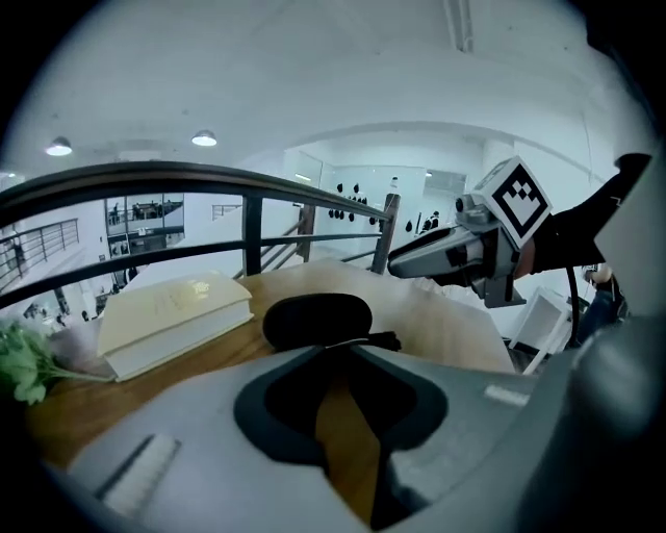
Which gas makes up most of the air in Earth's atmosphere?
Nitrogen

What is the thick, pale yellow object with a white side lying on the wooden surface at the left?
A book

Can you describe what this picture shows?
A fisheye view from a gripper shows a wooden surface with a thick book, a rounded black object and some green leaves beside a dark railing, with another gripper bearing a black-and-white marker at the right and a bright white interior behind.

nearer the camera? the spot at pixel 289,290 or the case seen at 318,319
The case seen at 318,319 is the nearer one.

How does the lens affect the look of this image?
It gives a wide fisheye view with curved lines and dark corners.

